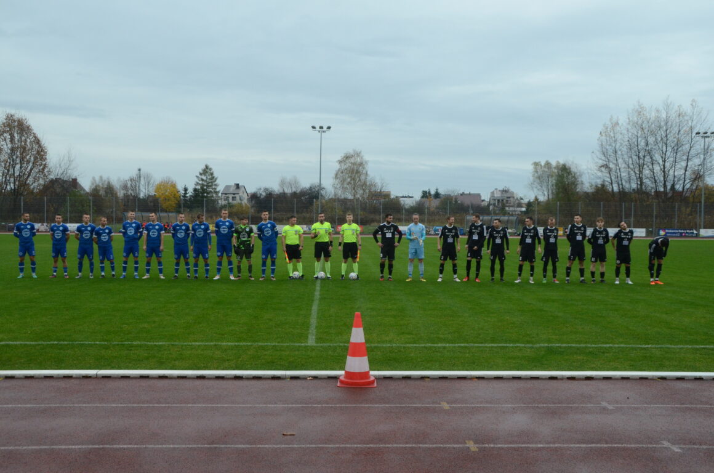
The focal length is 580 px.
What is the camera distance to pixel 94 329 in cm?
941

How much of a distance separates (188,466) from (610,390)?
458 centimetres

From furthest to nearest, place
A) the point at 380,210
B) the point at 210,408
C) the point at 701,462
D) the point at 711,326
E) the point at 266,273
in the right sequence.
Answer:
the point at 380,210, the point at 266,273, the point at 711,326, the point at 210,408, the point at 701,462

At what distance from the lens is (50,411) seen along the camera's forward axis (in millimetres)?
5652

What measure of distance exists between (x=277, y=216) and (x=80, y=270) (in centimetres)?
3940

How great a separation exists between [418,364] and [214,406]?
8.98ft

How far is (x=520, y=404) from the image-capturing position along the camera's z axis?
5969 millimetres

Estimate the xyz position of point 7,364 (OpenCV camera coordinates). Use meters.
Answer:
(-4.39, 1.61, 7.27)

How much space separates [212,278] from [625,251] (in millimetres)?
12129

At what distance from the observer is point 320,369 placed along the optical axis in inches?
281

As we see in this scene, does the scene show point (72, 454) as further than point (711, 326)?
No

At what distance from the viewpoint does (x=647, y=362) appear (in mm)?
7676

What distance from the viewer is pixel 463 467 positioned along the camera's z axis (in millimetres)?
4484

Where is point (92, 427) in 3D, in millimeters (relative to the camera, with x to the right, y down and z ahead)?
(-2393, 1730, 5230)

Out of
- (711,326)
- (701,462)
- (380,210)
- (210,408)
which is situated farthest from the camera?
(380,210)

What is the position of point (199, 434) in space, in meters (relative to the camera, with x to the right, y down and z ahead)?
(-1.39, 1.75, 5.10)

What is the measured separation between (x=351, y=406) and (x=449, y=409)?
3.21 feet

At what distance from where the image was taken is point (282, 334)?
30.4 feet

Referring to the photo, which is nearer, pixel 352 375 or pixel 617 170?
pixel 352 375

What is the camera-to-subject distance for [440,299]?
13180mm

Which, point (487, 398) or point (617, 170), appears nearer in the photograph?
point (487, 398)

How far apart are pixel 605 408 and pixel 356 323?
9.24 ft

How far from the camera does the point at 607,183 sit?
68.0 m
